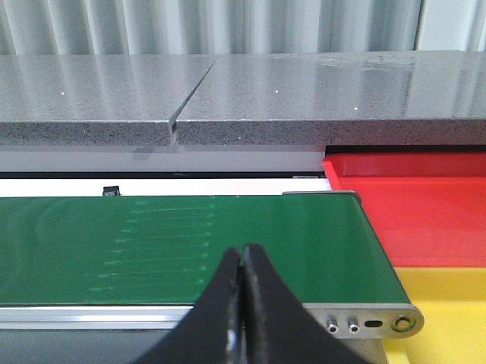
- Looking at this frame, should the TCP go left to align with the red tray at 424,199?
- No.
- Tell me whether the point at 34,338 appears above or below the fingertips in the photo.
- Below.
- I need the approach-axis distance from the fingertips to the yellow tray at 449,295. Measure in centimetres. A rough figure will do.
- About 18 centimetres.
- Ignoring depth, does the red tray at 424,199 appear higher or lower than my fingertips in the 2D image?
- Higher.
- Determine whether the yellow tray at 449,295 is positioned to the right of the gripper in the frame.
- Yes.
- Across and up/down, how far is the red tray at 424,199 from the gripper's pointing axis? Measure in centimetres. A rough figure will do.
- Right 24 centimetres / down 14 centimetres.
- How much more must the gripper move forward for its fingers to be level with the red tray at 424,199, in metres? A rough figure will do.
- About 0.36 metres.
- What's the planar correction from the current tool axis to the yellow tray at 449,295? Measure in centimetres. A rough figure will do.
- Right 18 centimetres / down 15 centimetres.
